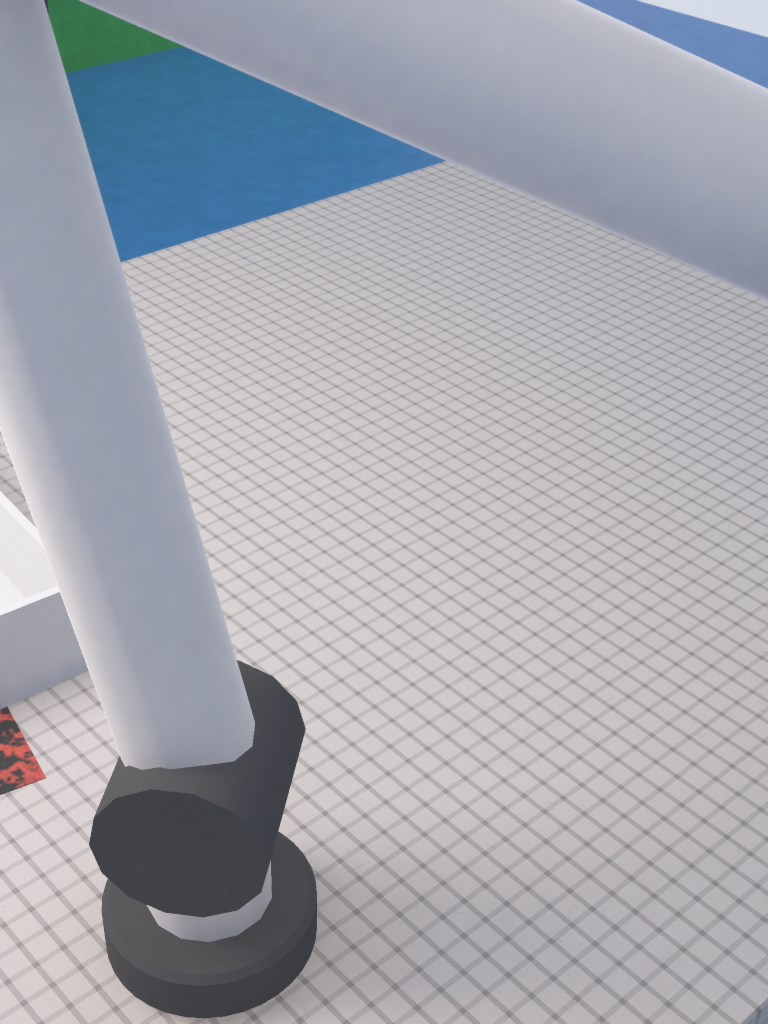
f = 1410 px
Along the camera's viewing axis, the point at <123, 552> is 0.604 m out.
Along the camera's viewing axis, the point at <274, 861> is 0.787 m out.
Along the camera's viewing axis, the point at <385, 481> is 1.170 m out.
